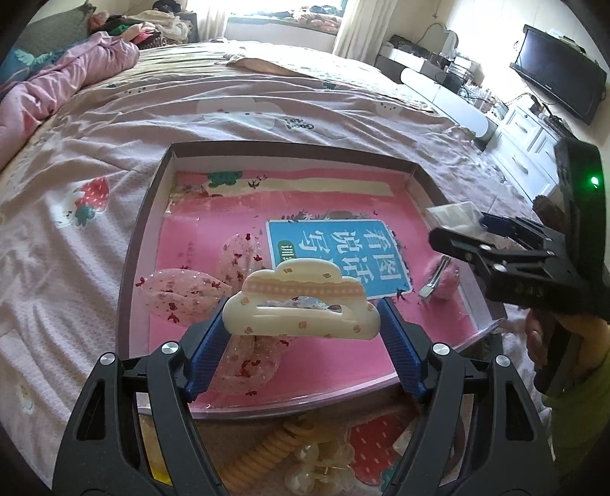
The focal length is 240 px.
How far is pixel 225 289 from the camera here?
0.131 m

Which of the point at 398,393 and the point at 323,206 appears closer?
the point at 398,393

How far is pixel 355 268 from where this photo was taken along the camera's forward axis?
0.191 meters

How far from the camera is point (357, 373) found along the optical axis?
141 millimetres

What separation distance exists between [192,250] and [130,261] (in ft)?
0.186

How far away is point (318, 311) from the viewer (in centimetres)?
9.8

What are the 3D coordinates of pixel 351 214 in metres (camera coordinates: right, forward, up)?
(0.048, 0.234, 0.030)

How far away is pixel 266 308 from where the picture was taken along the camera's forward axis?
3.72 inches

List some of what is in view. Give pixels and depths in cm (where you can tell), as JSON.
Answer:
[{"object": "fluffy pink clip", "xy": [442, 284], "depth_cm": 17.6}, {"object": "yellow spiral hair tie", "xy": [263, 454]}, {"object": "pink printed bedsheet", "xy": [267, 107], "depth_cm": 34.5}, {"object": "TV", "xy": [557, 73]}, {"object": "pearly clip", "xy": [317, 466]}, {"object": "shallow box", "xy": [145, 214], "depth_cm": 14.3}]

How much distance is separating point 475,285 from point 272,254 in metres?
0.207

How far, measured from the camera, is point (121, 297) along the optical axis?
3.91 inches

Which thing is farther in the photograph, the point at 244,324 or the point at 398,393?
the point at 398,393

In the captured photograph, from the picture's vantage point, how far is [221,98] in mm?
329

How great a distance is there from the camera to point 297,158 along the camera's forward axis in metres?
0.243

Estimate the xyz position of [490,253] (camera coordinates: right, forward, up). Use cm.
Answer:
(11.2, 11.0, -0.6)

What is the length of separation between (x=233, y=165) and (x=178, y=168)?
0.060 meters

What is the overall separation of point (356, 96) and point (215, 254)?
494 mm

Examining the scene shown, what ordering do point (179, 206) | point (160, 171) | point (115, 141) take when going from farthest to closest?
point (115, 141) > point (179, 206) > point (160, 171)
